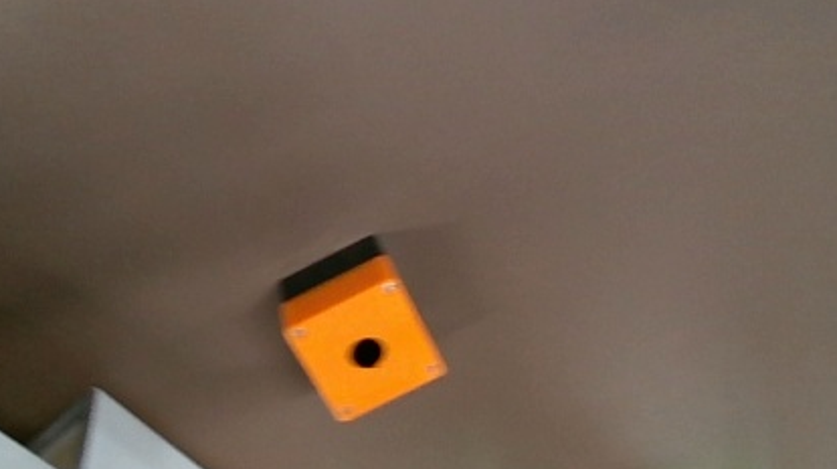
In this image, is the orange box located at (356,336) narrower than 18 centimetres?
a: Yes b: No
a
